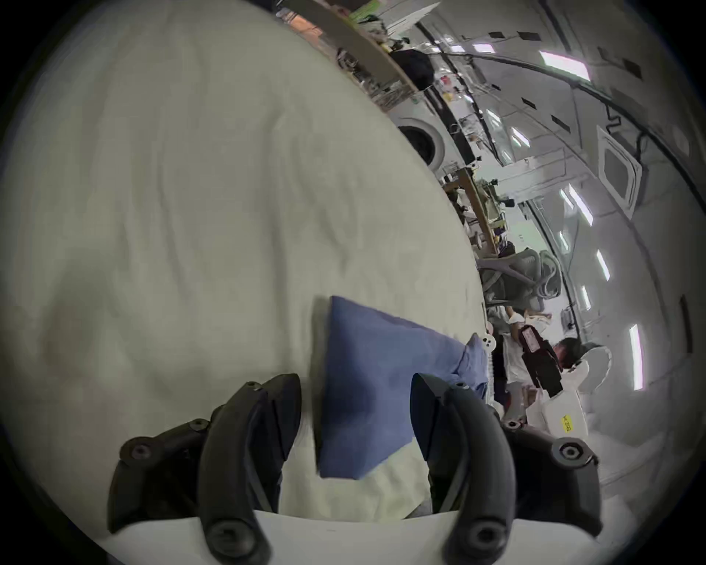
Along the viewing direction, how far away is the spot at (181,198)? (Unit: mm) About 84 mm.
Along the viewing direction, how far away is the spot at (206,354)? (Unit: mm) About 78 mm.
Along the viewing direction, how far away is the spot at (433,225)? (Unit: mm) About 483 mm.
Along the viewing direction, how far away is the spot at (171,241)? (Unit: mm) About 77 mm.
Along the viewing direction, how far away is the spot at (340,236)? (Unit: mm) About 185 mm.
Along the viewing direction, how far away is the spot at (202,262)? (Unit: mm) About 89 mm.
